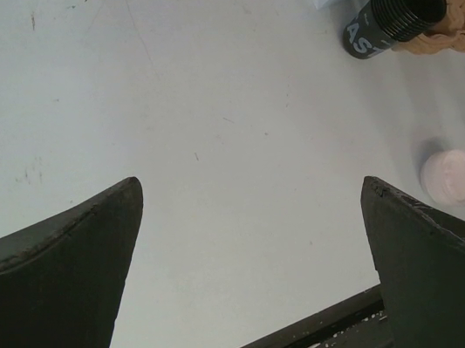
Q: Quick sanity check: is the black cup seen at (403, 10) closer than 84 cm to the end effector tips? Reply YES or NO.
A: YES
